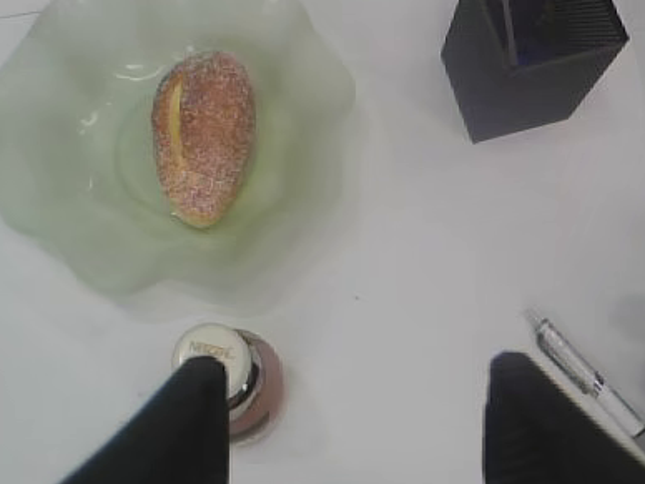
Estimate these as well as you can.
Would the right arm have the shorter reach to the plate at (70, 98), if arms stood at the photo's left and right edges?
no

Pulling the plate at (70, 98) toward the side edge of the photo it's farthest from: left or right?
right

